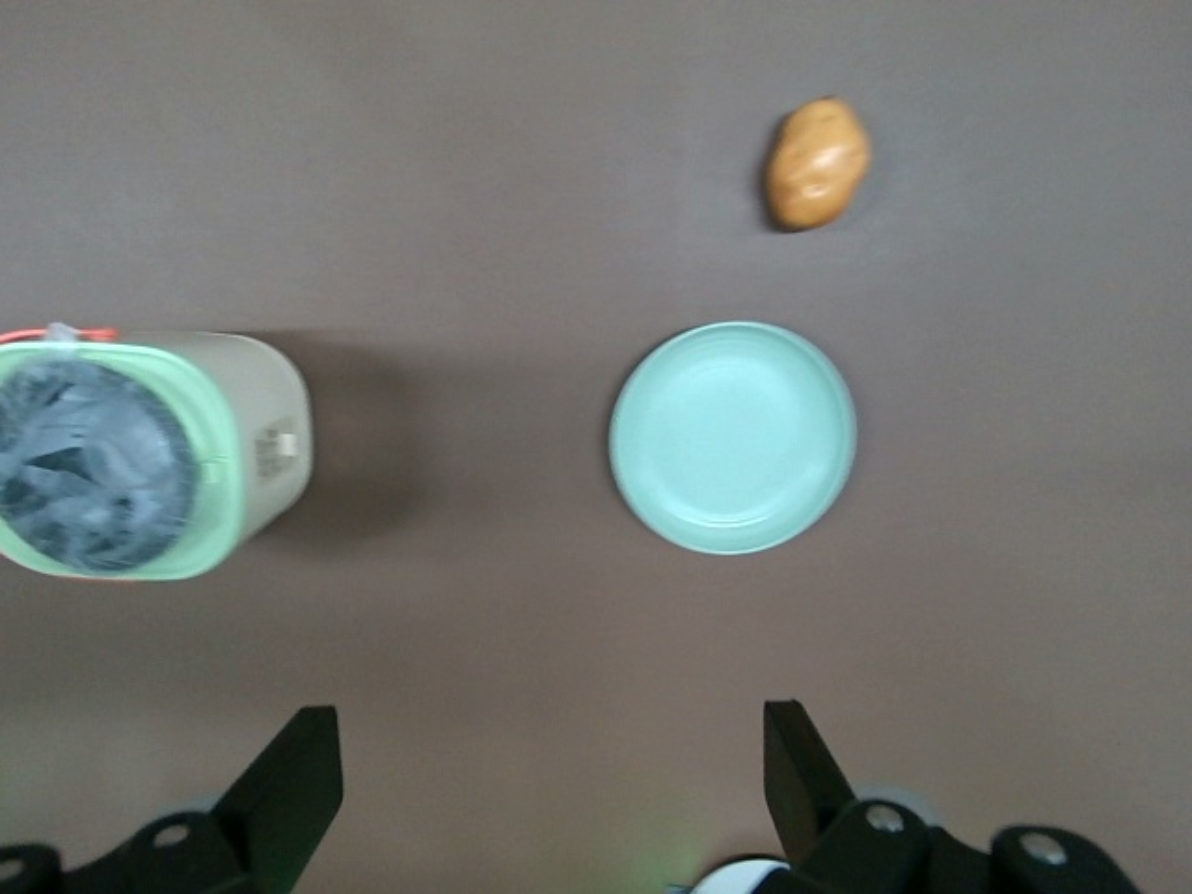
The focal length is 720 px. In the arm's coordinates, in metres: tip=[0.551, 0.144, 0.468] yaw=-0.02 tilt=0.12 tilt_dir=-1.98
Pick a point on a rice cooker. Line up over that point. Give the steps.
Rice cooker: at (140, 457)
Where the gripper would land: (620, 378)
Error right in the image ≈ -0.295 m
Error up in the image ≈ -0.018 m
Image right, in the arm's axes = (cos(yaw), sin(yaw)) = (cos(-0.02), sin(-0.02)) = (1.000, -0.020)
Image up, in the arm's axes = (-sin(yaw), cos(yaw)) = (0.020, 1.000)
Move = error right · image right + error up · image up = -0.295 · (1.000, -0.020) + (-0.018) · (0.020, 1.000) = (-0.295, -0.012) m
New position = tip + move = (0.551, 0.144) + (-0.295, -0.012) = (0.256, 0.132) m
Distance to move = √((-0.295)² + (-0.012)²) = 0.295 m
Lined up before the move (within 0.02 m)? 0.295 ≥ 0.02, so no
